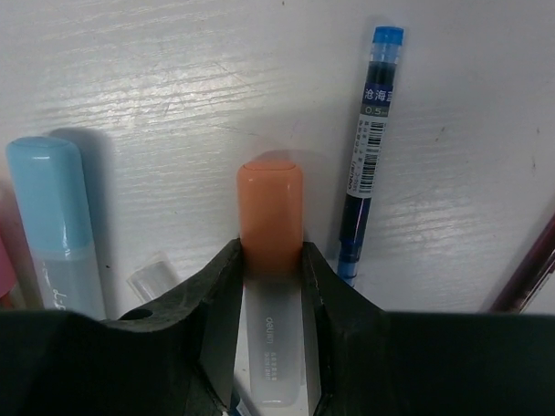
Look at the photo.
<question>What is the depth value of the blue pen at (370, 125)?</question>
<answer>12.5cm</answer>
<question>depth from camera for the orange highlighter at (270, 216)</question>
<answer>12.9cm</answer>
<question>What's the depth of pixel (160, 259) in this frame?</question>
<answer>15.4cm</answer>
<question>Which is the more faraway one, the red pen at (534, 271) or pixel (182, 406)?</question>
<answer>The red pen at (534, 271)</answer>
<question>Camera-to-pixel (255, 355) range?</question>
<answer>16.1cm</answer>
<question>What distance is there between the blue pen at (370, 125) and the red pen at (534, 271)?</question>
<answer>9.2cm</answer>
<question>How far away from the viewer does pixel (84, 97) sit?</question>
<answer>13.1cm</answer>
<question>Going by depth from the camera, is pixel (277, 410) the nearer one relative to the blue highlighter at (55, 225)? Reply YES or NO.</question>
<answer>NO</answer>
